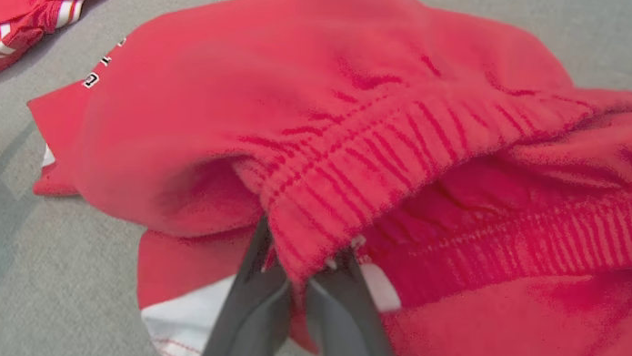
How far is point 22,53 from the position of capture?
1.257 feet

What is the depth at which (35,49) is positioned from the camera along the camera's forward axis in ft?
1.28

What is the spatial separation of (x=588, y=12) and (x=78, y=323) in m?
0.27

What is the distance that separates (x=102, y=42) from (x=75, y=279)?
0.20 m

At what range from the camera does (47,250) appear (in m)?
0.24

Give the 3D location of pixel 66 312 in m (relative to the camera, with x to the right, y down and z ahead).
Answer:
(-0.124, 0.067, 0.216)

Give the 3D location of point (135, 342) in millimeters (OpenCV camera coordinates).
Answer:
(-78, 71, 190)

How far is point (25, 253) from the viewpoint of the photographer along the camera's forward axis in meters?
0.25

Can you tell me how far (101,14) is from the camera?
1.221 ft

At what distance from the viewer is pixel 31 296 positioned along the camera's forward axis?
233 millimetres

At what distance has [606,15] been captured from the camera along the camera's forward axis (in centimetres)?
18.6

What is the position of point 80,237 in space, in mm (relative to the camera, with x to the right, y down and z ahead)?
(-128, 32, 237)

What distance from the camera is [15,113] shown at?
13.32 inches

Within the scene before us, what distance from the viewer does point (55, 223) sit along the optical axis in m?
0.25
